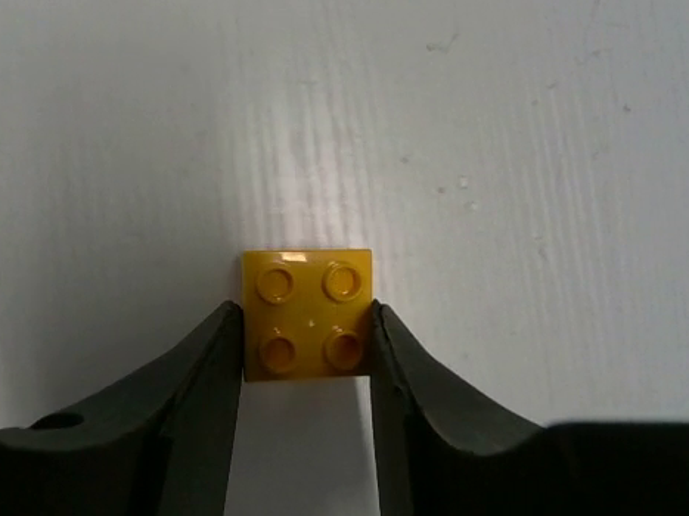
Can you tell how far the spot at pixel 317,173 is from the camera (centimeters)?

about 16.7 cm

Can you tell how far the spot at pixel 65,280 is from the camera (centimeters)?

about 15.4 cm

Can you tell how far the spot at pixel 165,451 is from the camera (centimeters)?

about 7.5 cm

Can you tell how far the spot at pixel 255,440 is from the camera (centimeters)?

about 16.3 cm

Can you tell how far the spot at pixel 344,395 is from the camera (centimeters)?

about 16.7 cm

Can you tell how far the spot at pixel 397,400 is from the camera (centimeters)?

about 8.9 cm

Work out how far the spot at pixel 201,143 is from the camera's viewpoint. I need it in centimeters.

about 16.1 cm

